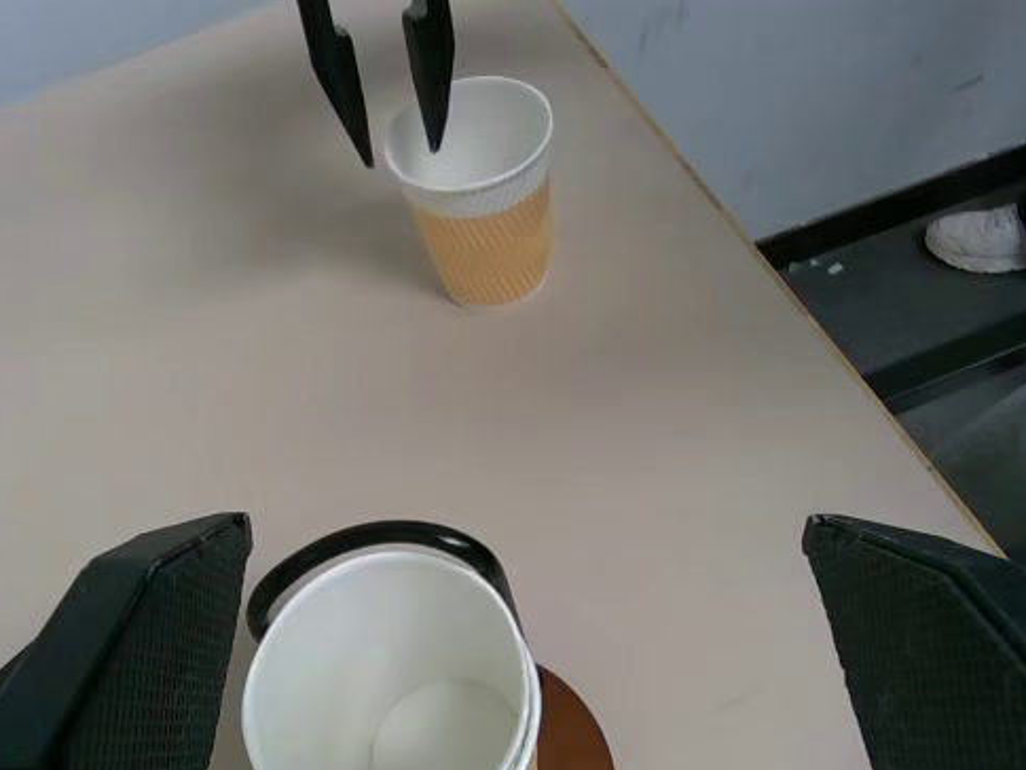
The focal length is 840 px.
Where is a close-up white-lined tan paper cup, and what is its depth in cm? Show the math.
Pixel: (474, 193)
Edges: (468, 79), (468, 303)
Apparent span = 303 - 79 = 224 px
Real span ≈ 9.6 cm
Distance from the camera = focal length × real span / apparent span = 840 × 9.6 / 224 = 36.0 cm
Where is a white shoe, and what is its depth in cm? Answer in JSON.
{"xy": [982, 240], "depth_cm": 108.4}
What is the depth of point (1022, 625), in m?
0.069
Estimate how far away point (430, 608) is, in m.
0.235
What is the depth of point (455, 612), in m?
0.233
